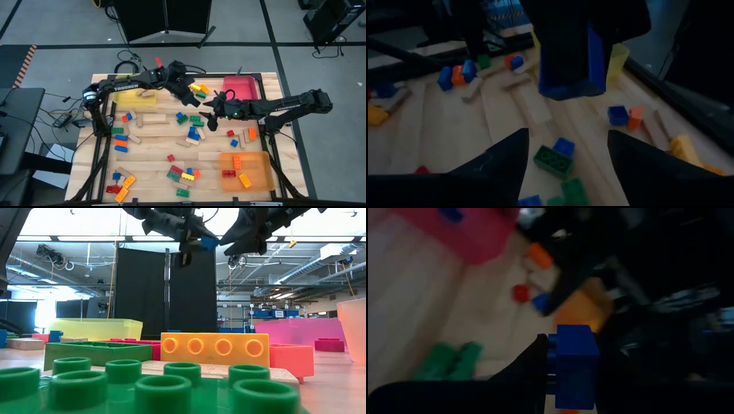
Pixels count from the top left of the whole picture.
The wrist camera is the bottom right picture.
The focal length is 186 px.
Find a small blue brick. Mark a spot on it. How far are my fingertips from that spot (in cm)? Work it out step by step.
Where the fingertips would meet: pixel (569, 345), depth ≈ 11.0 cm
Small blue brick: pixel (575, 363), depth ≈ 8.0 cm
Forward = object depth − fingertip depth = 8.0 − 11.0 = -3.0 cm
Right of the fingertips ≈ 0.0 cm
Down from the fingertips ≈ 0.3 cm
Distance = √(forward² + right² + down²) = √((-3.0)² + 0.0² + 0.3²) = 3.0 cm
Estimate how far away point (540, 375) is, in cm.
7.0
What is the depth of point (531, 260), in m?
0.451
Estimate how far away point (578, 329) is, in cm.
10.3
